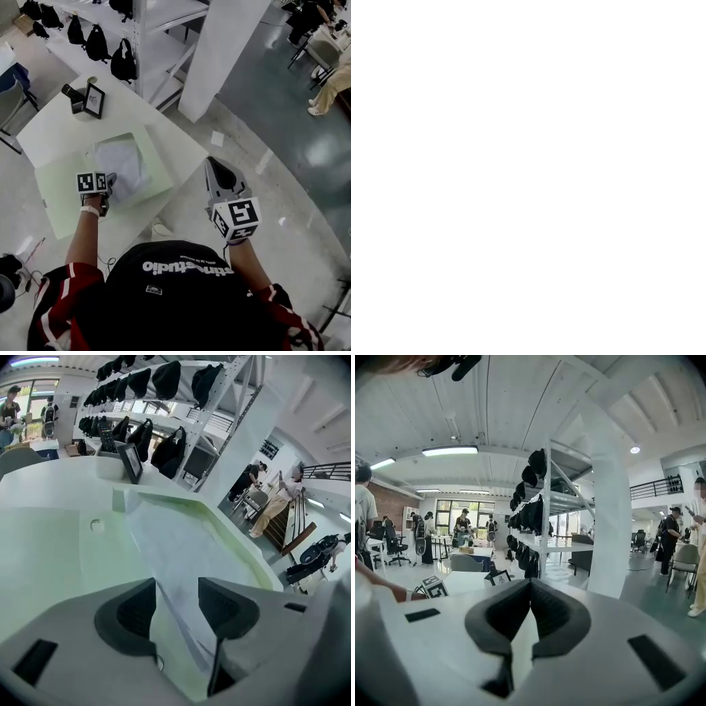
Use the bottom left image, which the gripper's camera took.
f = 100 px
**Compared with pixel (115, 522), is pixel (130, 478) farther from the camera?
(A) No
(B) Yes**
B

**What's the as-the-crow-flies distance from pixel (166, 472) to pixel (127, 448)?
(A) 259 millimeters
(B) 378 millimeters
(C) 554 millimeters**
A

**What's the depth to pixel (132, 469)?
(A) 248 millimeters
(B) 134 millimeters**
A

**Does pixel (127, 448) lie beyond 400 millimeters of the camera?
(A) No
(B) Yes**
A

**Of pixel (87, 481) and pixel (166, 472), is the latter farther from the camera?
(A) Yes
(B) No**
A

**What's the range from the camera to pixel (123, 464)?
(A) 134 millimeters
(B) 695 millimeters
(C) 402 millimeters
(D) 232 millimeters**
D

